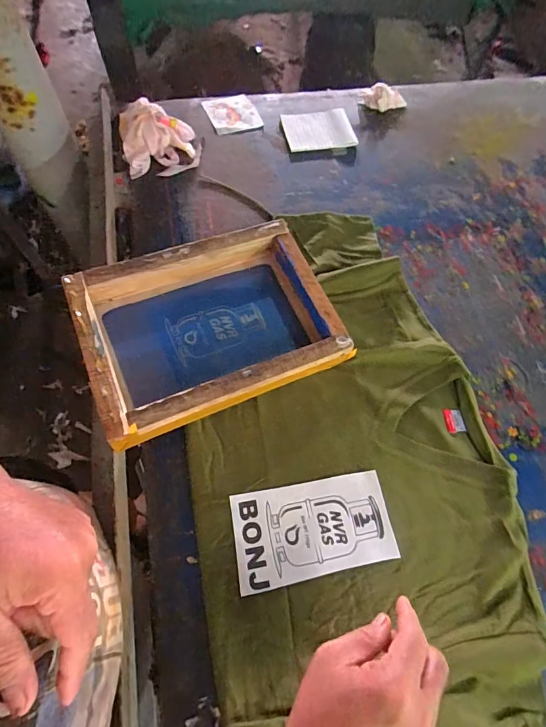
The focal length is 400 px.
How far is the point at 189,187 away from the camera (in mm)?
666

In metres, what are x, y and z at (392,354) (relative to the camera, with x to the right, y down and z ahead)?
(0.159, -0.012, 0.537)

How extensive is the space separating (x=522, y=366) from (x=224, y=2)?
1.15m

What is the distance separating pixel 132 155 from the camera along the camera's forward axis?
664 millimetres

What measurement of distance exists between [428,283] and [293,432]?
1.054 ft

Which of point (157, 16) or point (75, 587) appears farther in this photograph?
point (157, 16)

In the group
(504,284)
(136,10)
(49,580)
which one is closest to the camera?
(49,580)

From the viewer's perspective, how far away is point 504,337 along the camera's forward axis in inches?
22.40

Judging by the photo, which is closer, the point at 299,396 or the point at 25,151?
the point at 299,396

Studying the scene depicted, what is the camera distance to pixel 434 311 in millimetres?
596

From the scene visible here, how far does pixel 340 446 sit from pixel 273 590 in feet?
0.57

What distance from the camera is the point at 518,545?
441 mm

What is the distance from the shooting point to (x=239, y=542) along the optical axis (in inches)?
17.31

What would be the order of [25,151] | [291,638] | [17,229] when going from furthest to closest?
[17,229]
[25,151]
[291,638]

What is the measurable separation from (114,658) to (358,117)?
0.88m

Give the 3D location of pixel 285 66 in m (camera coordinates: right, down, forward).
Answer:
(0.062, -1.530, 2.069)

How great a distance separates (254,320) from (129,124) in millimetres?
403

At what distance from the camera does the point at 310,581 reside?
42.4 cm

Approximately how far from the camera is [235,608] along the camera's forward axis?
41.4cm

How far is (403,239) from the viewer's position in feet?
2.12

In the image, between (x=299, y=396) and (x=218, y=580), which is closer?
(x=218, y=580)

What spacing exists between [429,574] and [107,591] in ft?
1.06

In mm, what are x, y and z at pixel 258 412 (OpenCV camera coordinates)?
(-18, 60, 498)
